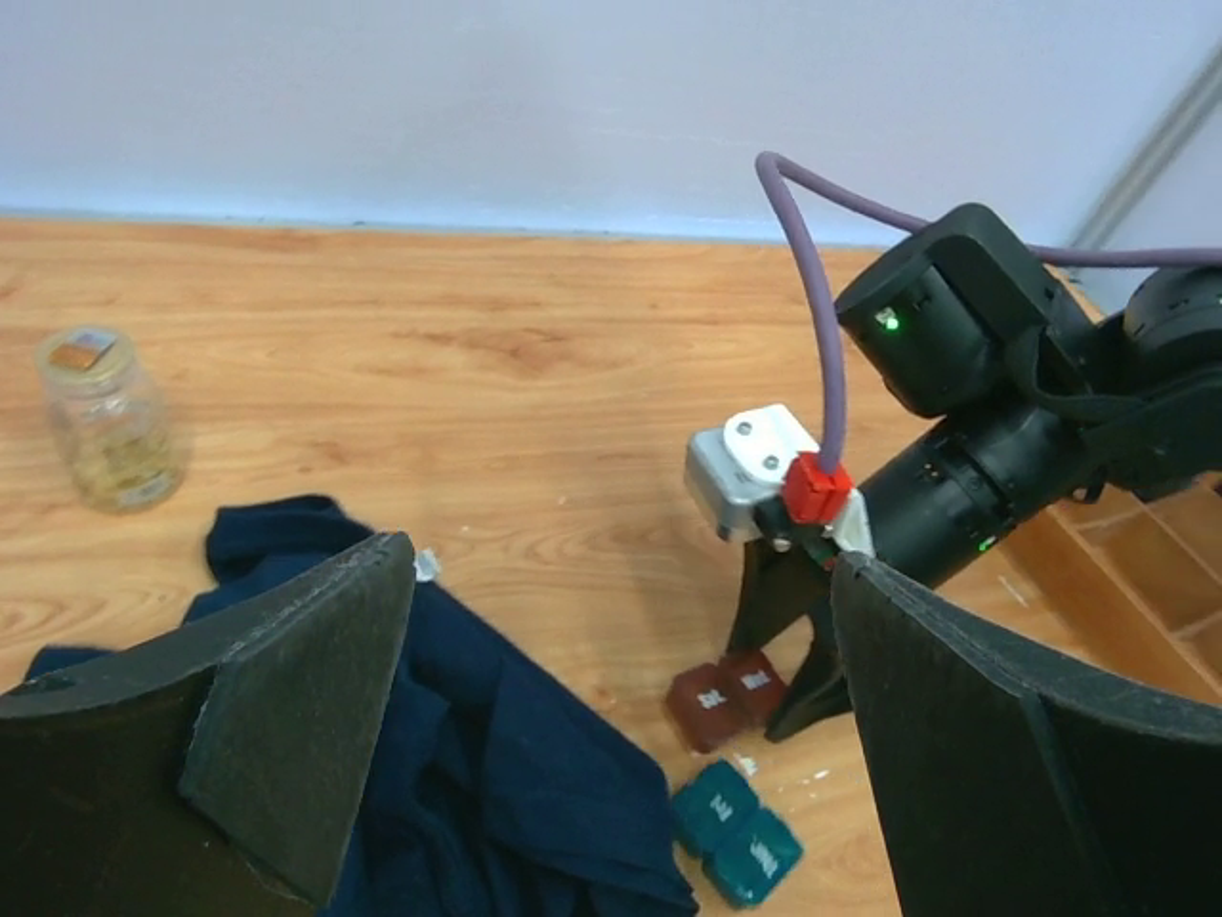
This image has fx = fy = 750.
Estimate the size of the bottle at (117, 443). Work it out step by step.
Real size ≈ 10.1 cm
Opposite edges: (79, 327), (139, 508)
Size in the image = √((139 - 79)² + (508 - 327)²) = 191 px
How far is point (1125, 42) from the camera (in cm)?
73.5
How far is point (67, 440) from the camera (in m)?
0.36
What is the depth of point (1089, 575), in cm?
49.1
